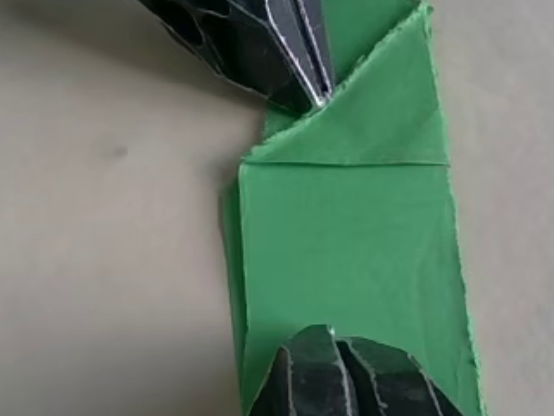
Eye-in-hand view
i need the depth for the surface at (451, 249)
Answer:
about 11 cm
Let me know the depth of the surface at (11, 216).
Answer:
about 11 cm
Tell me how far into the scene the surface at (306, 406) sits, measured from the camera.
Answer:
about 7 cm
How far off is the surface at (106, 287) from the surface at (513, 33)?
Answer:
about 9 cm
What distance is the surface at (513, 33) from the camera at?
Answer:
about 14 cm
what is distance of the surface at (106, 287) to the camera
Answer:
about 11 cm
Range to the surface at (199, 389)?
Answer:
about 10 cm
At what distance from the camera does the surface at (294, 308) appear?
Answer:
about 11 cm
